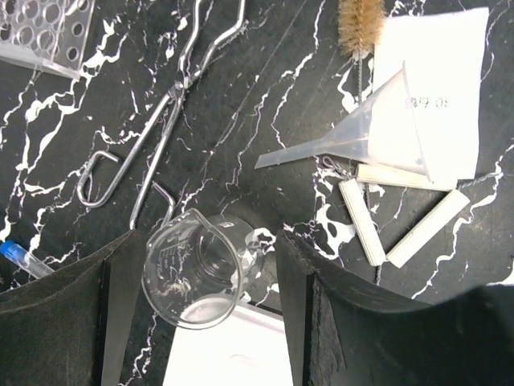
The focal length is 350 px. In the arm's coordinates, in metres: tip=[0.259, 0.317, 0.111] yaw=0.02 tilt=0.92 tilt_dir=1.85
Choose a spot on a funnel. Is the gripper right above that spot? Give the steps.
Funnel: at (359, 138)
Where the gripper would land: (257, 222)
Offset right in the picture ≈ 0.066 m
Offset up in the picture ≈ 0.051 m
Picture right, in the arm's axes = (cos(yaw), sin(yaw)) = (cos(0.02), sin(0.02)) = (1.000, 0.020)
Picture up, in the arm's axes = (-sin(yaw), cos(yaw)) = (-0.020, 1.000)
Move = offset right × picture right + offset up × picture up = 0.066 × (1.000, 0.020) + 0.051 × (-0.020, 1.000) = (0.065, 0.052) m
Goal = tip + move = (0.259, 0.317) + (0.065, 0.052) = (0.324, 0.369) m
Length of the move = √(0.065² + 0.052²) = 0.083 m
Lined up (within 0.02 m)? 0.083 ≥ 0.02, so no
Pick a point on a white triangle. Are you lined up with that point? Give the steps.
White triangle: at (399, 215)
Where the gripper would land: (257, 222)
Offset right in the picture ≈ 0.090 m
Offset up in the picture ≈ 0.005 m
Picture right, in the arm's axes = (cos(yaw), sin(yaw)) = (cos(0.02), sin(0.02)) = (1.000, 0.020)
Picture up, in the arm's axes = (-sin(yaw), cos(yaw)) = (-0.020, 1.000)
Move = offset right × picture right + offset up × picture up = 0.090 × (1.000, 0.020) + 0.005 × (-0.020, 1.000) = (0.090, 0.007) m
Goal = tip + move = (0.259, 0.317) + (0.090, 0.007) = (0.349, 0.324) m
Length of the move = √(0.090² + 0.007²) = 0.090 m
Lined up (within 0.02 m)? 0.090 ≥ 0.02, so no
